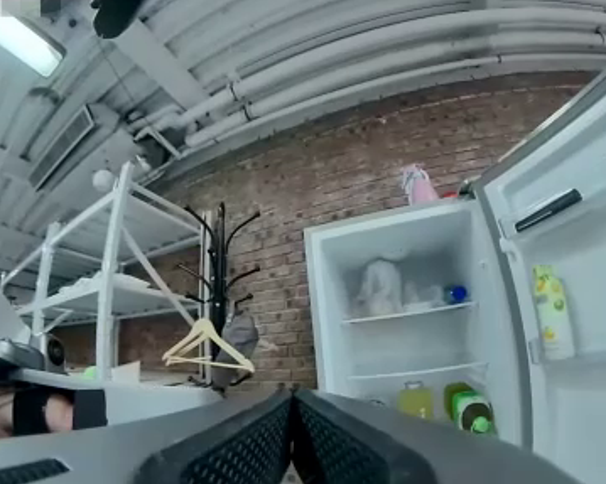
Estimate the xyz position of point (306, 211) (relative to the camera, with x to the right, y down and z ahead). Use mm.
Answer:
(18, -165, 1381)

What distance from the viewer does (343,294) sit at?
86.8 cm

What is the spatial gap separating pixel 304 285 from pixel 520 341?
0.945 metres

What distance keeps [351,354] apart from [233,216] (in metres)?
1.090

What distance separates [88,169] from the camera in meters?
1.699

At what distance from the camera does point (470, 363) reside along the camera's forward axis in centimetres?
73.9

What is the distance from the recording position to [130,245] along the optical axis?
99.8cm

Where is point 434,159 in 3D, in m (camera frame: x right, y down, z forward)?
(0.687, -0.438, 1.236)

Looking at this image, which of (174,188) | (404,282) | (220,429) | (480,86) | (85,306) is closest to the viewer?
(220,429)

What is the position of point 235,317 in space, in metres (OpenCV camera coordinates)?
(-0.236, 0.265, 0.851)

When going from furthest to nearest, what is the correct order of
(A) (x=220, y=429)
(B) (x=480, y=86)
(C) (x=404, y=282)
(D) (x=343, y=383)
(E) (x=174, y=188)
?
(E) (x=174, y=188)
(B) (x=480, y=86)
(C) (x=404, y=282)
(D) (x=343, y=383)
(A) (x=220, y=429)

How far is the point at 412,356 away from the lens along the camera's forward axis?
884mm

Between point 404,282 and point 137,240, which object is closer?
point 404,282

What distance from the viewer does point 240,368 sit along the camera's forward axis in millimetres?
735

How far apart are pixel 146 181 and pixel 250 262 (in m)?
1.265

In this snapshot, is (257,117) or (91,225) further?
(257,117)

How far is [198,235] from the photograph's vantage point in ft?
4.896

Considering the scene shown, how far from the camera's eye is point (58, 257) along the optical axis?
1.415 metres

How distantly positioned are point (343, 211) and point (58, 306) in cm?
163.0

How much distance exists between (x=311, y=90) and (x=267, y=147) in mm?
477

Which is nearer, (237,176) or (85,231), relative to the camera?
(85,231)

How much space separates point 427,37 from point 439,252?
1.259m

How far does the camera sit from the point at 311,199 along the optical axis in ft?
4.575
